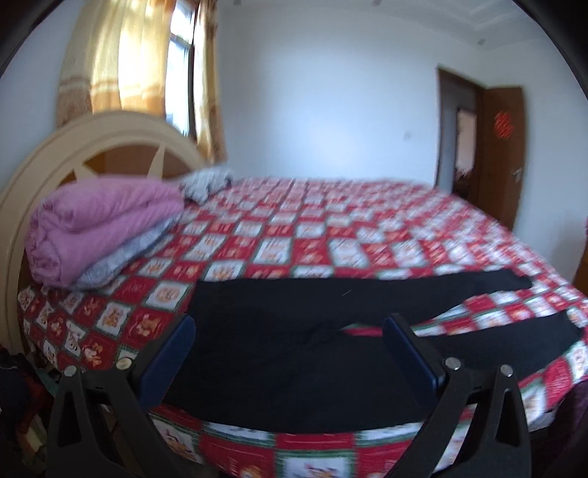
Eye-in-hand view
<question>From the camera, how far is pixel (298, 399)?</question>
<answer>Close to 22.5 cm.</answer>
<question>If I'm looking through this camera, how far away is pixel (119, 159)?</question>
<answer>Roughly 78.0 cm.</answer>
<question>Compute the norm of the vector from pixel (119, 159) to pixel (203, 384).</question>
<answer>Close to 105.8 cm.</answer>
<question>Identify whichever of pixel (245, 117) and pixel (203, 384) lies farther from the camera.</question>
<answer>I think pixel (245, 117).</answer>
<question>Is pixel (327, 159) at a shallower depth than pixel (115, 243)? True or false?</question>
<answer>False</answer>
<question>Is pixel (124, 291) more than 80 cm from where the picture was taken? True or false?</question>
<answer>False</answer>
